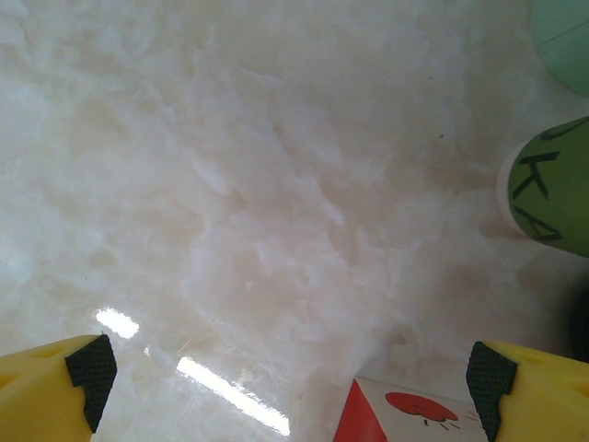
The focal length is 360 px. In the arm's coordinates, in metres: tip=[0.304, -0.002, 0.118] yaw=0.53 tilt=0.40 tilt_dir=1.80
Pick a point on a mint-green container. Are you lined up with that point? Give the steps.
Mint-green container: at (559, 20)
Going straight down, the gripper lands at: (266, 271)
Gap right in the image ≈ 0.147 m
Gap up in the image ≈ 0.132 m
Image right, in the arm's axes = (cos(yaw), sin(yaw)) = (cos(0.53), sin(0.53)) = (0.863, 0.506)
Image up, in the arm's axes = (-sin(yaw), cos(yaw)) = (-0.506, 0.863)
Move = gap right × image right + gap up × image up = 0.147 × (0.863, 0.506) + 0.132 × (-0.506, 0.863) = (0.060, 0.188) m
Goal = tip + move = (0.304, -0.002) + (0.060, 0.188) = (0.364, 0.186) m
Distance to move = √(0.060² + 0.188²) = 0.197 m
Lined up (within 0.02 m)? 0.197 ≥ 0.02, so no
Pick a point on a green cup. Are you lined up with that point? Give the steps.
Green cup: at (543, 183)
Going straight down, the gripper lands at: (266, 271)
Gap right in the image ≈ 0.123 m
Gap up in the image ≈ 0.048 m
Image right, in the arm's axes = (cos(yaw), sin(yaw)) = (cos(0.53), sin(0.53)) = (0.863, 0.506)
Image up, in the arm's axes = (-sin(yaw), cos(yaw)) = (-0.506, 0.863)
Move = gap right × image right + gap up × image up = 0.123 × (0.863, 0.506) + 0.048 × (-0.506, 0.863) = (0.082, 0.104) m
Goal = tip + move = (0.304, -0.002) + (0.082, 0.104) = (0.386, 0.102) m
Distance to move = √(0.082² + 0.104²) = 0.132 m
Lined up (within 0.02 m)? 0.132 ≥ 0.02, so no
